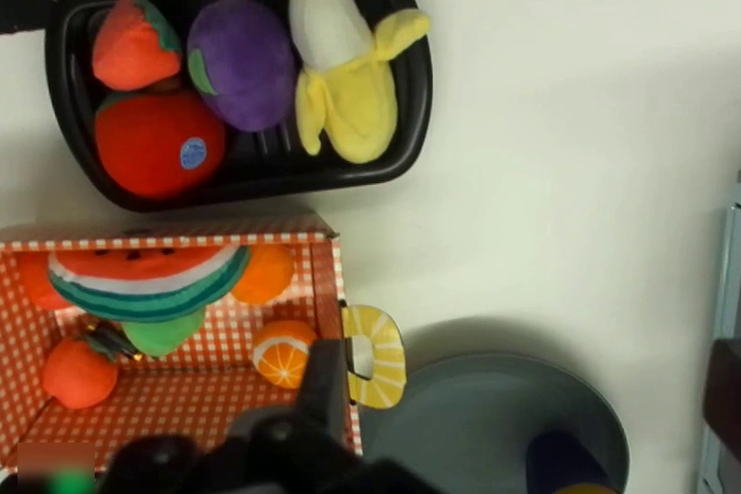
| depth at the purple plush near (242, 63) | 16 in. |
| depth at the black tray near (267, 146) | 20 in. |
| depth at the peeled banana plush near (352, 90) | 17 in. |
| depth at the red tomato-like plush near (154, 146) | 17 in. |
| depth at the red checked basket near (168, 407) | 21 in. |
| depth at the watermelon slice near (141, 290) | 18 in. |
